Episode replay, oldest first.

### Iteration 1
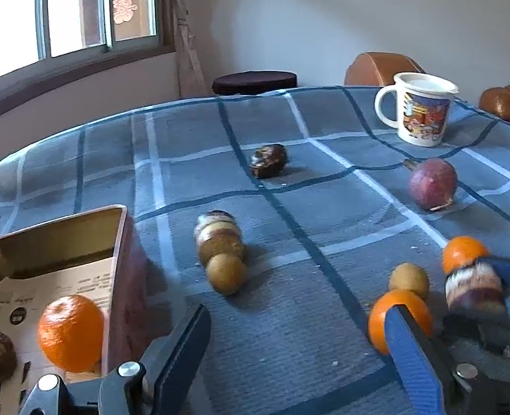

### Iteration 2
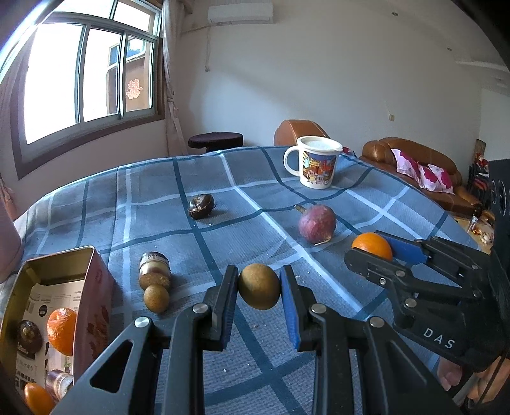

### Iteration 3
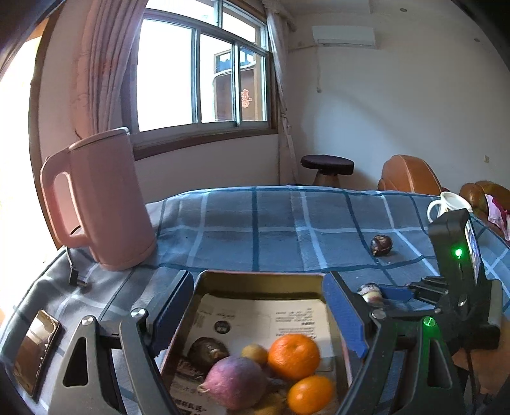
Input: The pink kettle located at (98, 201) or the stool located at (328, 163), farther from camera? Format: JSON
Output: {"result": "stool"}
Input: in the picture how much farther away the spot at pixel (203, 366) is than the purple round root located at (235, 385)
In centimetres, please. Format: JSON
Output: {"result_cm": 3}
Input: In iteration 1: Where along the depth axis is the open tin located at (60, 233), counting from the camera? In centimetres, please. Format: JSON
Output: {"result_cm": 21}
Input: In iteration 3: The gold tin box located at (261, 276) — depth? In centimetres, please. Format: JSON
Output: {"result_cm": 22}
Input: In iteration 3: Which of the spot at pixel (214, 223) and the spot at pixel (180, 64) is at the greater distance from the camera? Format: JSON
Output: {"result": "spot at pixel (180, 64)"}
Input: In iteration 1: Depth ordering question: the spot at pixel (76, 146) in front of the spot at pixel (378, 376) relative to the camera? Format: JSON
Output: {"result": false}
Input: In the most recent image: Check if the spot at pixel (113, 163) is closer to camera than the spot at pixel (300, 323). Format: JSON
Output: {"result": false}
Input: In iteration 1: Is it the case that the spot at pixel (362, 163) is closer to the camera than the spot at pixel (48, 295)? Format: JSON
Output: {"result": false}
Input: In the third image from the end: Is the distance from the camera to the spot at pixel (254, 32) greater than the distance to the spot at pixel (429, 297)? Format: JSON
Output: {"result": true}
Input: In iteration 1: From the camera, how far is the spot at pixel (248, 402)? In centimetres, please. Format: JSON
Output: {"result_cm": 13}
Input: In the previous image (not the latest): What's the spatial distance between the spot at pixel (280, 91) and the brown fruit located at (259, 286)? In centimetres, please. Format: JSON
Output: {"result_cm": 252}
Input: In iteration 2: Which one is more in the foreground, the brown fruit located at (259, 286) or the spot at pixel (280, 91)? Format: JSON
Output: {"result": "brown fruit located at (259, 286)"}
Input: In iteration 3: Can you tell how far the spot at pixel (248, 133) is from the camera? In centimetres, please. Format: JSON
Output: {"result_cm": 178}
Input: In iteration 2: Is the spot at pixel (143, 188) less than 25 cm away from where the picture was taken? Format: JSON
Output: {"result": false}
